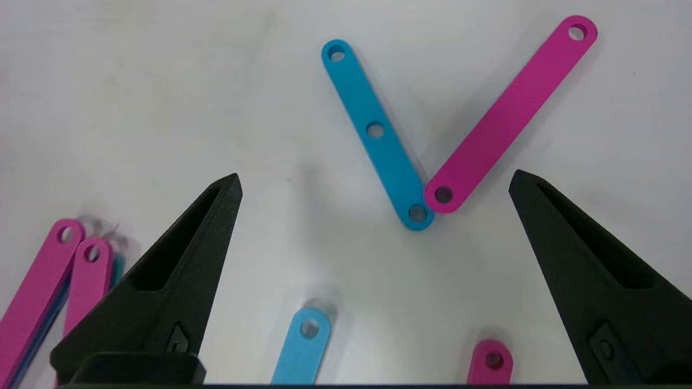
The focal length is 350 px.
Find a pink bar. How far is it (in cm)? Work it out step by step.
Pixel: (479, 152)
Edge pixels: (495, 102), (524, 126)
Span in pixels = √((524 - 495)² + (126 - 102)²) = 38 px
Physical span ≈ 1.9 cm
Distance from the camera = focal length · physical span / span in pixels = 350 · 1.9 / 38 = 17.5 cm
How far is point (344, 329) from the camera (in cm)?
18.4
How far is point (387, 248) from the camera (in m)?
0.19
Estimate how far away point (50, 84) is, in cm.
22.1
